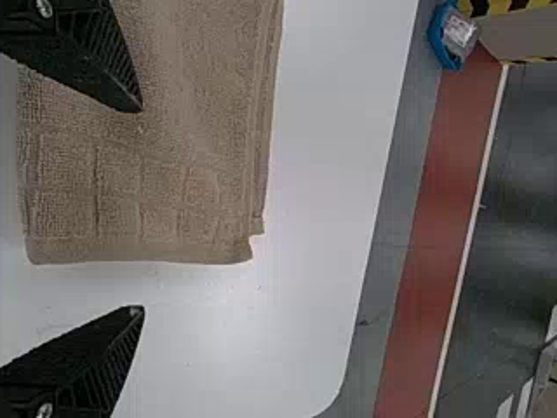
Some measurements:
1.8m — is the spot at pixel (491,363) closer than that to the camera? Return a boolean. False
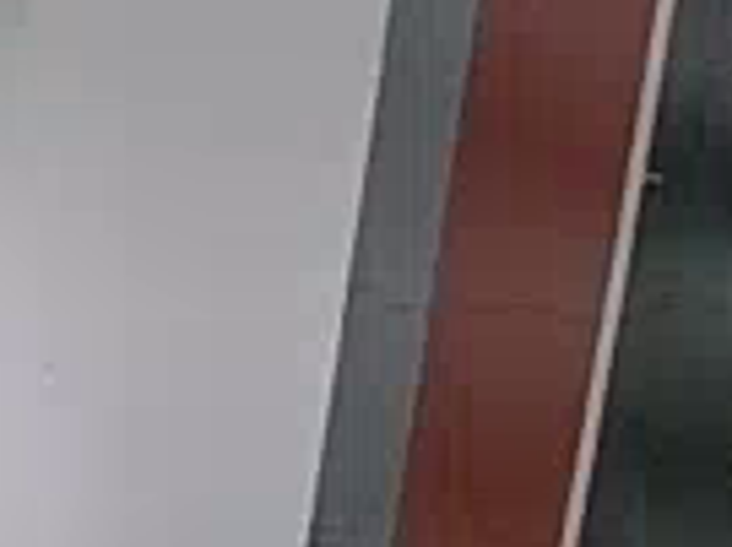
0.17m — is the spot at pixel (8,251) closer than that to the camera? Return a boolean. False
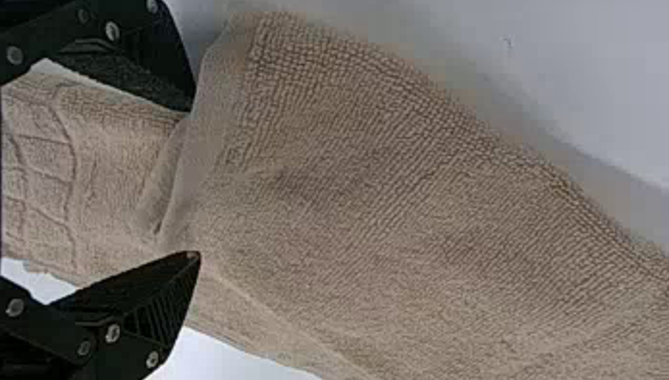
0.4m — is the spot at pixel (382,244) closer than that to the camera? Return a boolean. True
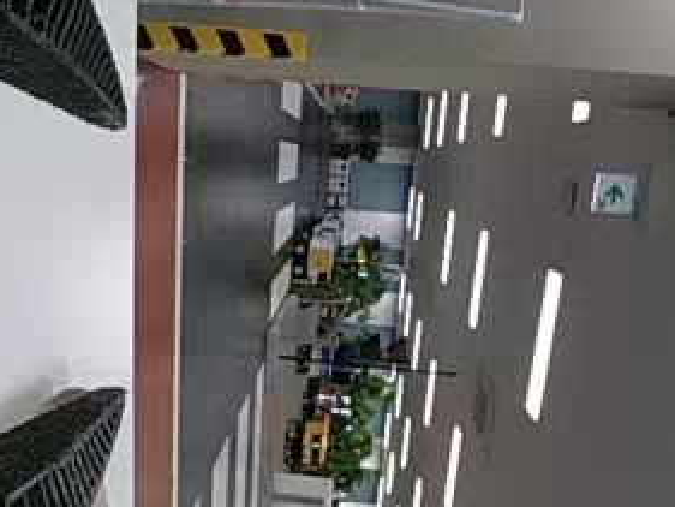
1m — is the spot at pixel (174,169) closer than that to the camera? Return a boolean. False
